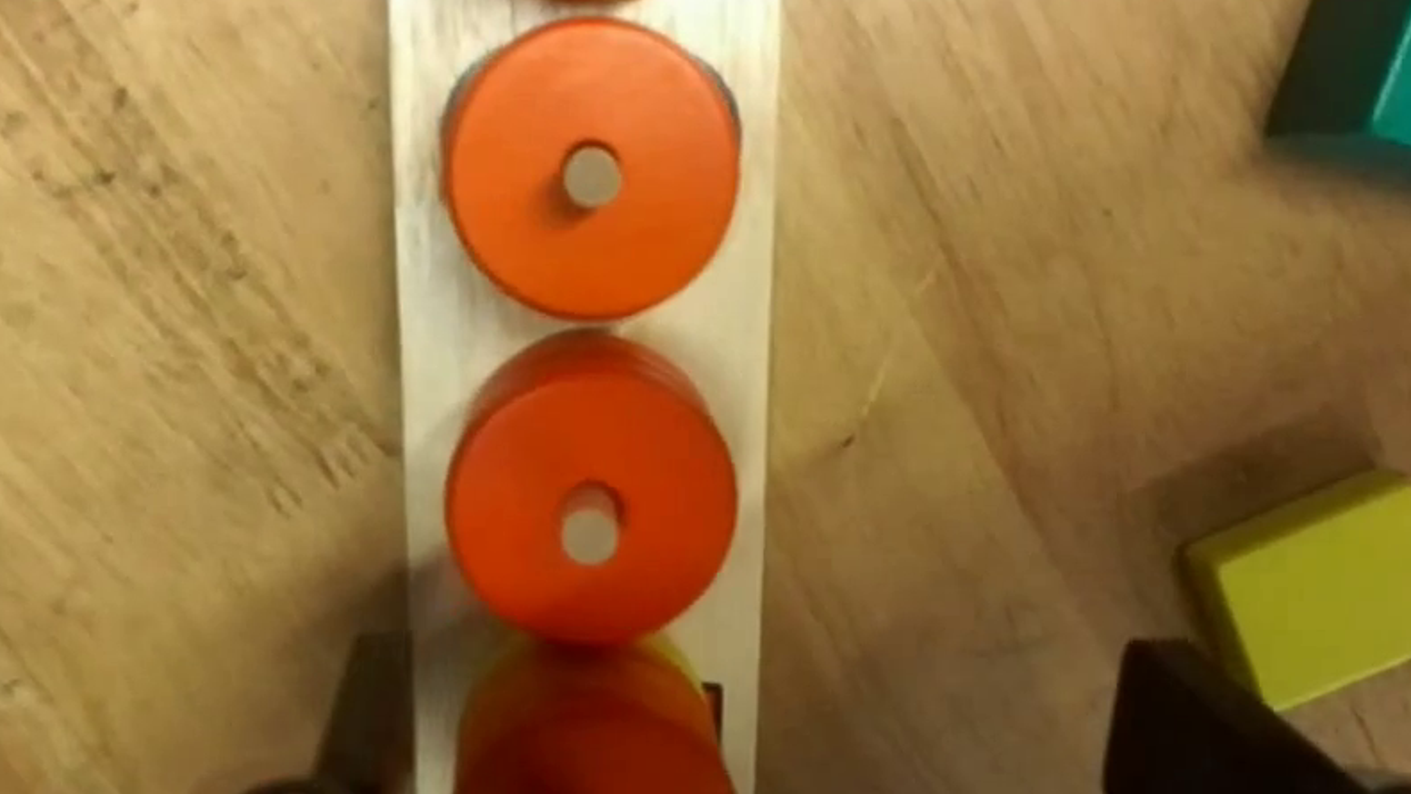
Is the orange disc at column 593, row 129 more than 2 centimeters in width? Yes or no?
Yes.
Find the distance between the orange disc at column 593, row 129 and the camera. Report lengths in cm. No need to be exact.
16 centimeters.
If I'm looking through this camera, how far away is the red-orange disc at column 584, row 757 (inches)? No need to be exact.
6 inches.
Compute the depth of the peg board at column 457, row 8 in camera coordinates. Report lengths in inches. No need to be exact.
7 inches.
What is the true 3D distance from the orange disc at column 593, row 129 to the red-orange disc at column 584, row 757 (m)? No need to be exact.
0.08 meters.
